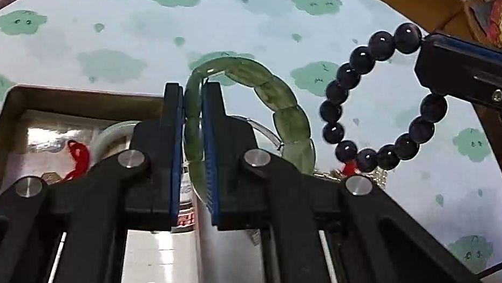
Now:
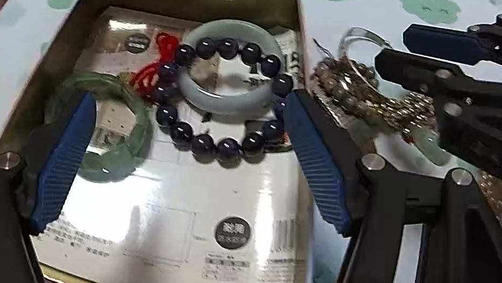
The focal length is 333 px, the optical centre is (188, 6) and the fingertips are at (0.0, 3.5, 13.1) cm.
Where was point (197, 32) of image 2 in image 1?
[105, 134]
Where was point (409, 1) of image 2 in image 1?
[301, 76]
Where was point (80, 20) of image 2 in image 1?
[3, 131]
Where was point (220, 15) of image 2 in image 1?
[123, 116]
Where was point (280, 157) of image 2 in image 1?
[183, 236]
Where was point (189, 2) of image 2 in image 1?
[94, 107]
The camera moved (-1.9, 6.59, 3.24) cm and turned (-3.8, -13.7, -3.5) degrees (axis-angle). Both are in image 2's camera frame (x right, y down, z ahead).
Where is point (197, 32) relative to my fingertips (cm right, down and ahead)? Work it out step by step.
Same point in image 1: (105, 134)
Lens distortion: too large to triangulate
Estimated depth: about 22.9 cm
Right of the camera = (x - centre x) * depth / focal length = (197 - 188) * 22.9 / 333 = 0.6 cm
Down from the camera = (y - centre y) * depth / focal length = (32 - 6) * 22.9 / 333 = 1.8 cm
Offset = (right, down, depth) - fingertips = (0.6, 1.8, 22.9) - (0.0, 3.5, 13.1) = (0.6, -1.7, 9.8) cm
Between the fingers? no
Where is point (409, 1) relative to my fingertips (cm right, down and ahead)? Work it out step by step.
Same point in image 1: (301, 76)
Lens distortion: too large to triangulate
Estimated depth: about 26.2 cm
Right of the camera: about 20.7 cm
Down from the camera: about -0.4 cm
Offset = (right, down, depth) - fingertips = (20.7, -0.4, 26.2) - (0.0, 3.5, 13.1) = (20.7, -3.9, 13.1) cm
Between the fingers? no
